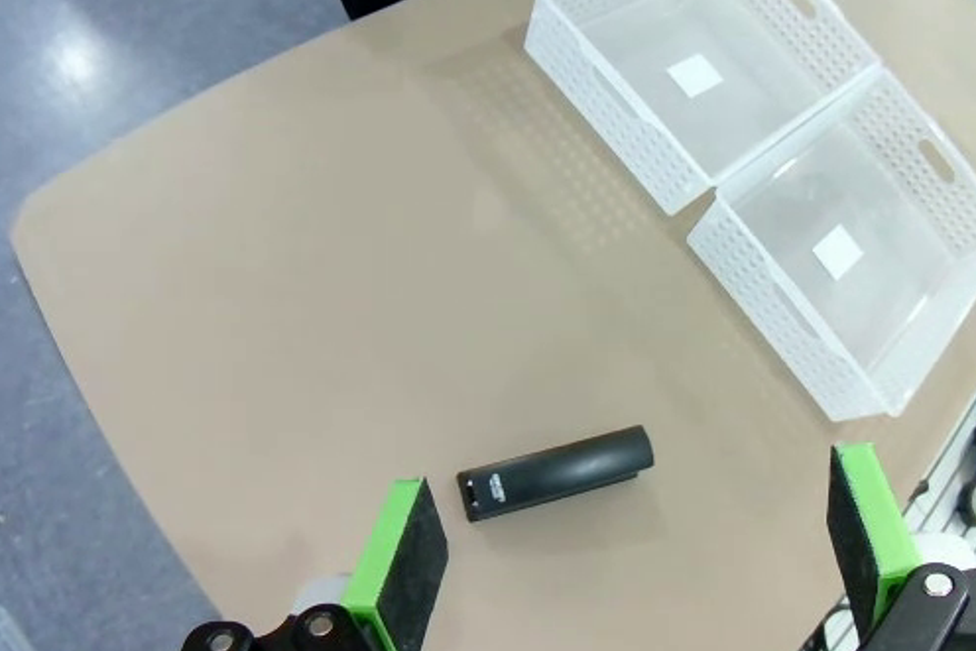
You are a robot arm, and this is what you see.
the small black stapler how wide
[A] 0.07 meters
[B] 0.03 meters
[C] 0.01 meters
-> B
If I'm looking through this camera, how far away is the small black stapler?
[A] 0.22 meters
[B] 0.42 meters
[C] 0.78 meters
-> B
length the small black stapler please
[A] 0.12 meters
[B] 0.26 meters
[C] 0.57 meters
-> A
